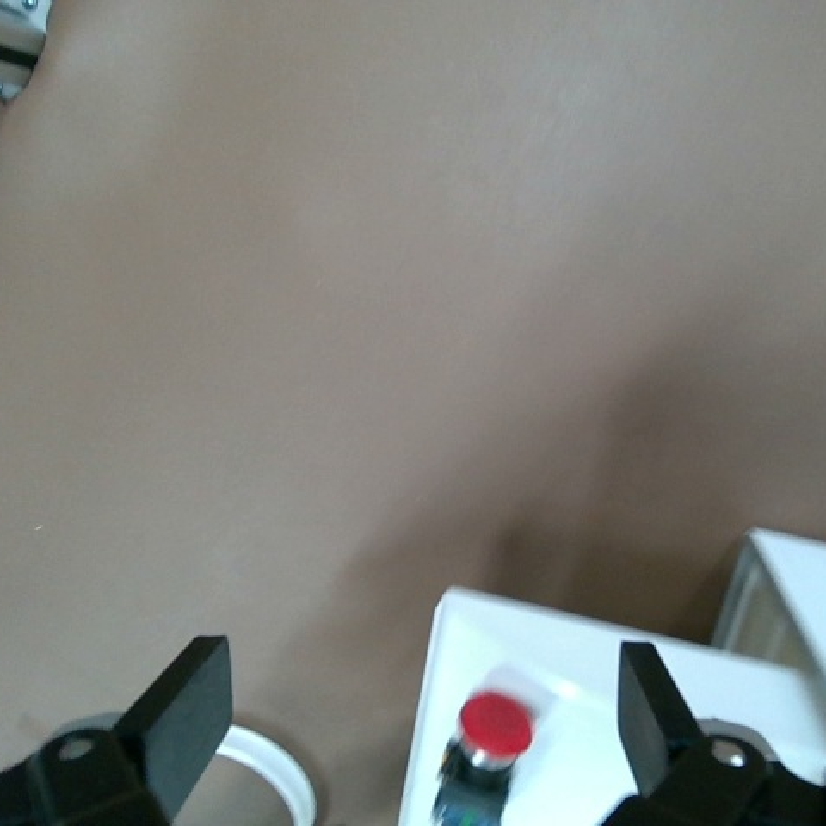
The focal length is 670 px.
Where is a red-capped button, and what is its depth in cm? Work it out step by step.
Position in the image: (494, 721)
Opposite edges: (464, 709), (530, 742)
Size in the image = √((530 - 464)² + (742 - 709)²) = 74 px
Real size ≈ 3.7 cm
Depth = focal length · real size / size in the image = 670 · 3.7 / 74 = 33.5 cm
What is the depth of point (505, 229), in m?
0.42
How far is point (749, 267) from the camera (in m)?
0.41
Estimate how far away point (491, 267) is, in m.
0.43
